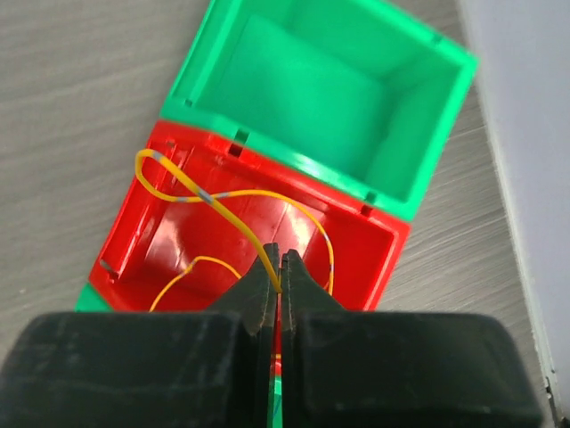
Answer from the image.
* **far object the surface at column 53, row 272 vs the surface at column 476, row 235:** The surface at column 476, row 235.
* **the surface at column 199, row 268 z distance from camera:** 27.4 centimetres.
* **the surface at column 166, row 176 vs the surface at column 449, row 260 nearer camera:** The surface at column 166, row 176.
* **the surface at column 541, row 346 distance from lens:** 36.0 centimetres.
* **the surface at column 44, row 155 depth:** 24.9 centimetres.
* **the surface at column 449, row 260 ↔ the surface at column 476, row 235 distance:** 3.7 centimetres.
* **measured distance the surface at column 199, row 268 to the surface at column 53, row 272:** 10.6 centimetres.
